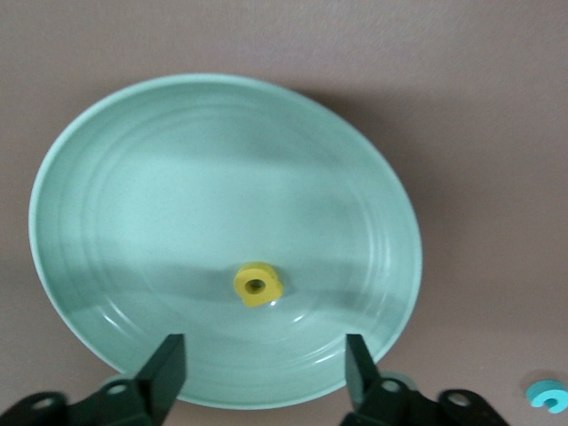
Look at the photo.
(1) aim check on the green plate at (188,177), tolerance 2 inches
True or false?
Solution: false
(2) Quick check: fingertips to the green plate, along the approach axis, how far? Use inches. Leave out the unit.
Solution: 0.8
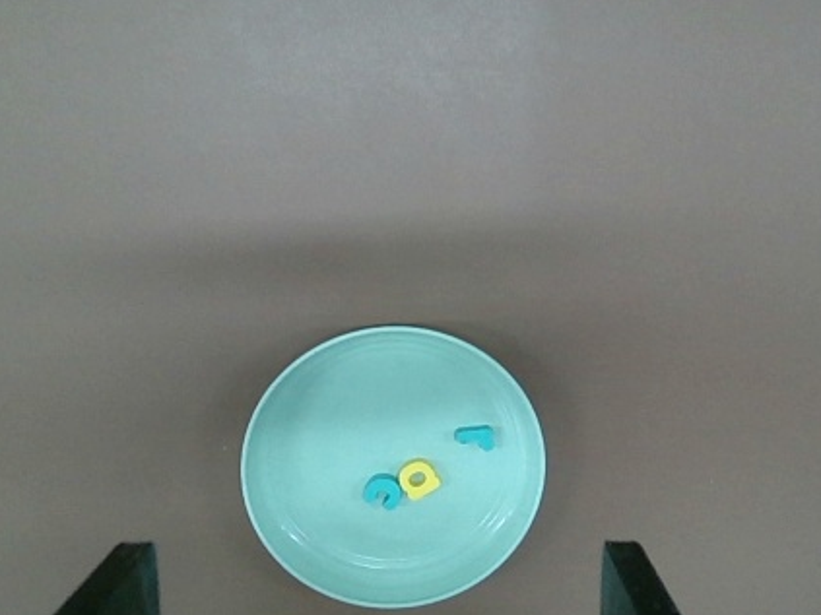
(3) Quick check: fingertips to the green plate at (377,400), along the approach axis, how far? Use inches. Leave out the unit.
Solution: 13.2
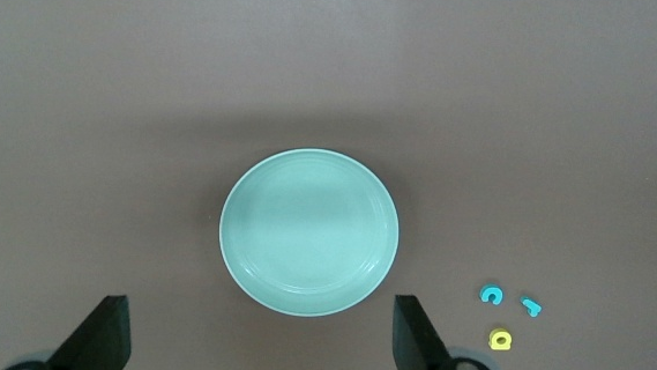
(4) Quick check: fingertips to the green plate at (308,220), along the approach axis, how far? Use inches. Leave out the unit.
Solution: 13.6
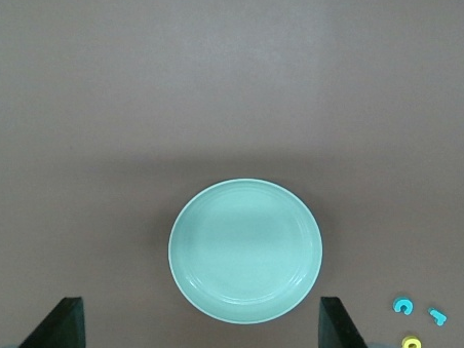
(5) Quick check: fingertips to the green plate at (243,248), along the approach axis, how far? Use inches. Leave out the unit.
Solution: 14.3
